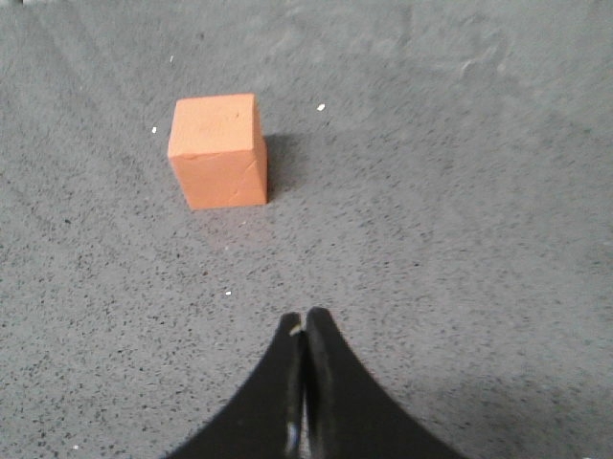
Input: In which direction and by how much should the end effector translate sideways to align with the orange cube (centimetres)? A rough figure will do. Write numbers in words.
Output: six centimetres left
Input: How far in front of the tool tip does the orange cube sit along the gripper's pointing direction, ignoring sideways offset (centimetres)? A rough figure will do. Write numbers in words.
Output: twenty-two centimetres
